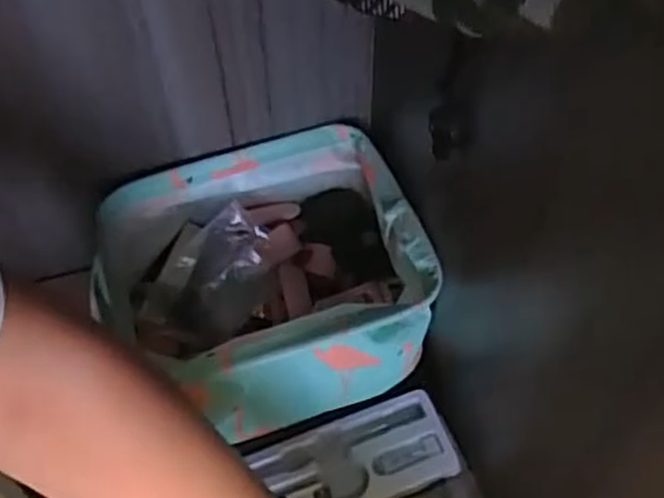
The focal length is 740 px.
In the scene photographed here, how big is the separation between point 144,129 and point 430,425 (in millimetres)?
284

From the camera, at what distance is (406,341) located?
49.8cm

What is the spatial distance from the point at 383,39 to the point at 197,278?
20.1cm

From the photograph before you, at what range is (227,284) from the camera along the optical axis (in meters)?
0.497

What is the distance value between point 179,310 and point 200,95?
0.478 feet

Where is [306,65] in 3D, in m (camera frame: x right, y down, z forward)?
(-0.017, -0.124, 0.497)

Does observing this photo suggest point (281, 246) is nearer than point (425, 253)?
No

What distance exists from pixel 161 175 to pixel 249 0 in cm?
14.1

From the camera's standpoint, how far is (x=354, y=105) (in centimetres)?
53.0

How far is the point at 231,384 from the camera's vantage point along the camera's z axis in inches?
17.84

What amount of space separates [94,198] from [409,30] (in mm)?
243

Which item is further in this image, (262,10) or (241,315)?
(241,315)

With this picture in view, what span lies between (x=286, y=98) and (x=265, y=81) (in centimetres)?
2.1

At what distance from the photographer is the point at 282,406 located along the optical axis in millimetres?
493

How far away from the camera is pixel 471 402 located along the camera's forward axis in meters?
0.519

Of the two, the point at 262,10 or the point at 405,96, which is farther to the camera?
the point at 405,96

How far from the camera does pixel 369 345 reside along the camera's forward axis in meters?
0.478

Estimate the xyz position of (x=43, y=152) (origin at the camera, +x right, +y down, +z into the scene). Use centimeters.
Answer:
(-18.8, -6.3, 47.9)

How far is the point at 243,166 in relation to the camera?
1.735 ft

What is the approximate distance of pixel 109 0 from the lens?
0.422 metres

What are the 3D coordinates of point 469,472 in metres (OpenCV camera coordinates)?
(0.097, 0.158, 0.520)
